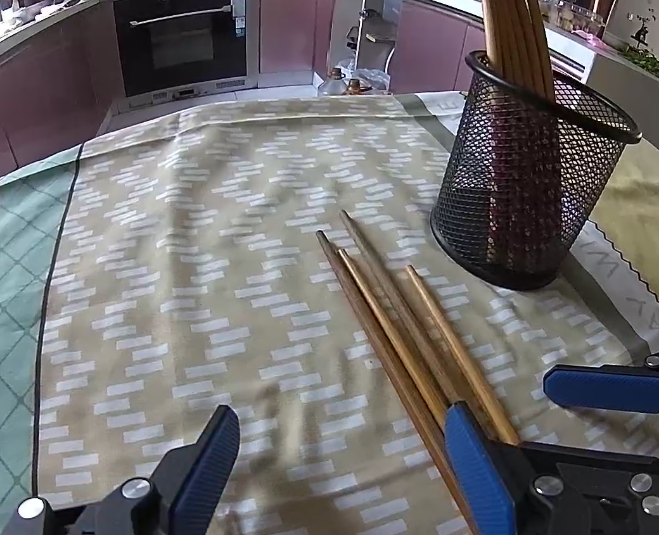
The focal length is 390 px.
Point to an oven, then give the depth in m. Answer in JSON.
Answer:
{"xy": [180, 39], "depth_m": 1.872}

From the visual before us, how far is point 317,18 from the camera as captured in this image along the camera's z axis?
6.625 feet

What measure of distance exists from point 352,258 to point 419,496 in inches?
4.50

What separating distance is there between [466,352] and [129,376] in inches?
5.43

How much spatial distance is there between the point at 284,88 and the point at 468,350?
242.8 centimetres

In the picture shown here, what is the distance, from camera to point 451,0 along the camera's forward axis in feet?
2.833

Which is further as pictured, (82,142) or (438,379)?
(82,142)

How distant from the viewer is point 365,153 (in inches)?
10.26

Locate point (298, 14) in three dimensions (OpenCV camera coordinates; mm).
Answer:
(-193, -1527, 1985)

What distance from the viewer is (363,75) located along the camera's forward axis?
158.9cm

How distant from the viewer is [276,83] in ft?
7.483

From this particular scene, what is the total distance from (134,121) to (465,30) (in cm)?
181.8

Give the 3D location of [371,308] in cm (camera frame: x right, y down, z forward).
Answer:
(1.8, 1.8, 16.7)

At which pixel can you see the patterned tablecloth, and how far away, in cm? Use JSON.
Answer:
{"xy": [187, 293], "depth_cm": 16.8}

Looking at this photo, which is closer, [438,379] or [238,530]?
[238,530]

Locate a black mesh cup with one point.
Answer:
[529, 185]

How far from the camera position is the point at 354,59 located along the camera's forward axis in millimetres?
1685

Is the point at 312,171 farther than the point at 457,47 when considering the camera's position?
No

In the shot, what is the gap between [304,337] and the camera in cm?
15.7

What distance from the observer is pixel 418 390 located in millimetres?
139
